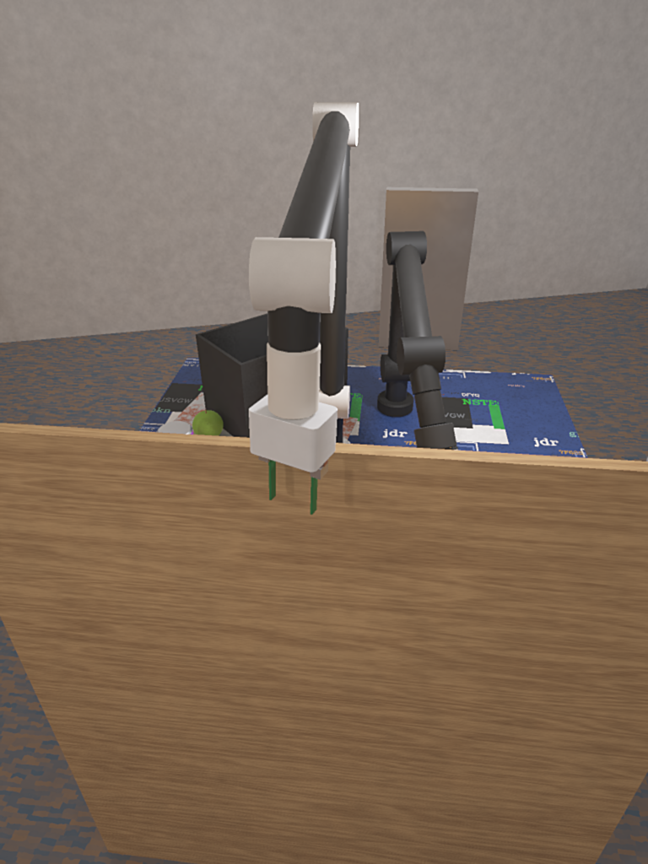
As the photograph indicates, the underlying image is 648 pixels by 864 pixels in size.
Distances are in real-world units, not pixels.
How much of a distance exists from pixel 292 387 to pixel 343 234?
60.1 cm

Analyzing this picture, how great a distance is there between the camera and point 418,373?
3.615 ft

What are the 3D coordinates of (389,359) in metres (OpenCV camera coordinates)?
(0.158, -0.174, 1.448)

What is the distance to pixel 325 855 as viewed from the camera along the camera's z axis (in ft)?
4.375

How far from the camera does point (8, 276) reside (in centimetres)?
365.4

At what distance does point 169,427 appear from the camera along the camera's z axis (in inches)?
50.17

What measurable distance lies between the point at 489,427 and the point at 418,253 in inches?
18.25

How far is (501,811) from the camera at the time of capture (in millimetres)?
1143

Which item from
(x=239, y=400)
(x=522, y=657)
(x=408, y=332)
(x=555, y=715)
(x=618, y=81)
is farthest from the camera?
(x=618, y=81)

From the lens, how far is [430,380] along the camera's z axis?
3.603 feet

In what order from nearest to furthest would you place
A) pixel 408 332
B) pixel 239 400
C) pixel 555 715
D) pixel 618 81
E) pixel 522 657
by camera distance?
pixel 522 657 → pixel 555 715 → pixel 408 332 → pixel 239 400 → pixel 618 81

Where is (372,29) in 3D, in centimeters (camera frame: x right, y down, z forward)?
(27.0, -224.3, 333.6)

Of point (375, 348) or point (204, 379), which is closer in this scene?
point (204, 379)

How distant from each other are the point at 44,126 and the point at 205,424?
9.199 feet

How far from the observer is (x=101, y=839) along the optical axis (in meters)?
1.480

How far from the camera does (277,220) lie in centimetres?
379.7

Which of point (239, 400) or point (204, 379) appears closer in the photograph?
point (239, 400)

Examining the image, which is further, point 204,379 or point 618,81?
point 618,81

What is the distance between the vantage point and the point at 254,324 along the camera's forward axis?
4.883ft

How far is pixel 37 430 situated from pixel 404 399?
3.093 ft

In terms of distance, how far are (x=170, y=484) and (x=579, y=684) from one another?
679 millimetres

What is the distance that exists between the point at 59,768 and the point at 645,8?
4729mm

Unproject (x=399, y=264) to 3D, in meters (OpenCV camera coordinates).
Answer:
(0.159, -0.353, 1.263)
